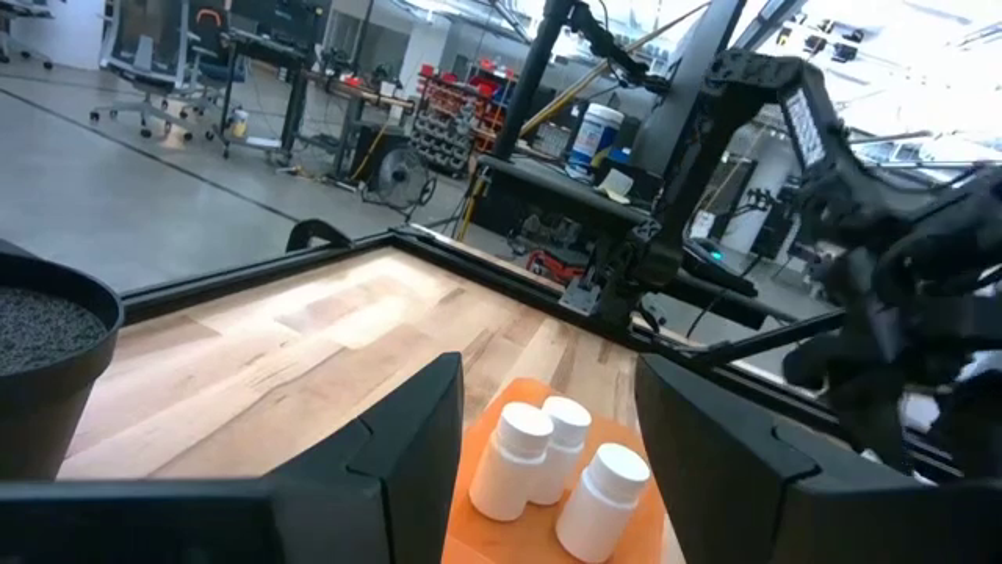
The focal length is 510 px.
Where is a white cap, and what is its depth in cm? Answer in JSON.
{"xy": [617, 470], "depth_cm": 31.1}
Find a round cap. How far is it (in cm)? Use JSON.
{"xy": [569, 414], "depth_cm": 35.5}
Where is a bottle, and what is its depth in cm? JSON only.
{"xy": [512, 456], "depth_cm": 32.3}
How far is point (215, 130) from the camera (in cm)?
414.5
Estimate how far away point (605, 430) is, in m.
0.496
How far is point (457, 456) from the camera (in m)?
0.097
